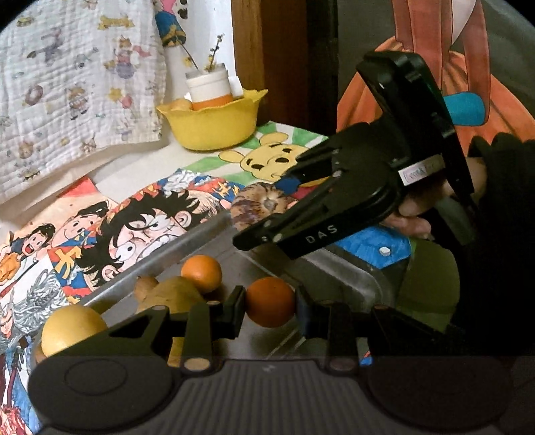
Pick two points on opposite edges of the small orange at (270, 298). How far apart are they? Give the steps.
Physical span ≈ 3.2 cm
Edge pixels: (270, 276), (270, 327)
Span in the image = 327 - 276 = 51 px
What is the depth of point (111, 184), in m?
0.392
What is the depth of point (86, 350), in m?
0.054
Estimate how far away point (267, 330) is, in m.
0.182
